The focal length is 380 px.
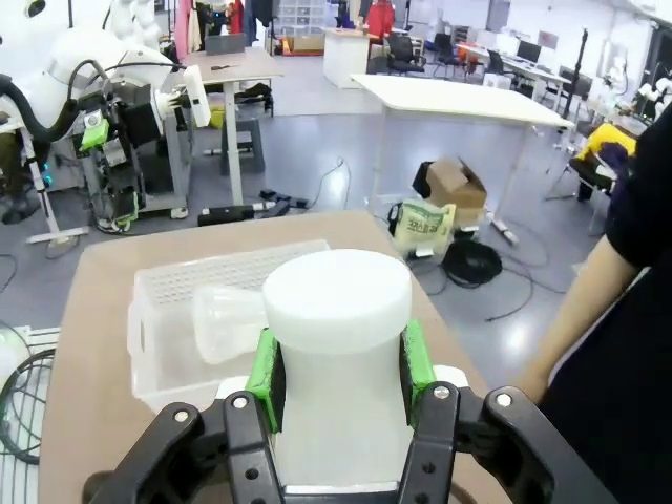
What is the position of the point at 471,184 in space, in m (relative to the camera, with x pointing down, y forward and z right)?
(-0.419, 1.980, 0.742)

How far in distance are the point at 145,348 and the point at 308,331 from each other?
390 millimetres

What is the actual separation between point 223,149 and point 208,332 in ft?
8.596

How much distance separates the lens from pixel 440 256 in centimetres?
203.8

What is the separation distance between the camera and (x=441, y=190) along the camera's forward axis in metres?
2.056

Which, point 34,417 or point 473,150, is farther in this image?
point 473,150

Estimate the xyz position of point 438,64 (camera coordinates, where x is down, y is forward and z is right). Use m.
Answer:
(-3.096, 5.327, 1.599)

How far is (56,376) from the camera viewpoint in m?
0.414

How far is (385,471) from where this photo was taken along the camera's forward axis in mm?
135

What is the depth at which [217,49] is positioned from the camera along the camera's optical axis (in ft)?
7.500

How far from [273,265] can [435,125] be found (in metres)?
3.915

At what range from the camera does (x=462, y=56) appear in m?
5.253

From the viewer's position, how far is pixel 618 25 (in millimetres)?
4128

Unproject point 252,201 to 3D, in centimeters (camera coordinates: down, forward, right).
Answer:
(-38.7, 241.8, -55.1)

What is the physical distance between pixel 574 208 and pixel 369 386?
3.357 m

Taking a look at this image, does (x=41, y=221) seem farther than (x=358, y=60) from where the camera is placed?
No

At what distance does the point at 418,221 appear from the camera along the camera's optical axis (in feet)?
6.104

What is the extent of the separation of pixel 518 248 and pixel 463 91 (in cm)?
103.5

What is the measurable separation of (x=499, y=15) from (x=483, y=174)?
13.730 feet

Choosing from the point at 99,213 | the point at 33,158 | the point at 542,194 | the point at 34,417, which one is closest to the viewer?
the point at 34,417

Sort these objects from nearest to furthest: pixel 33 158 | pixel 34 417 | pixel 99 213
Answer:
pixel 34 417 < pixel 33 158 < pixel 99 213

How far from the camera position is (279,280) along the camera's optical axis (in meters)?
0.135

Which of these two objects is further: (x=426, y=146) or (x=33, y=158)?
(x=426, y=146)
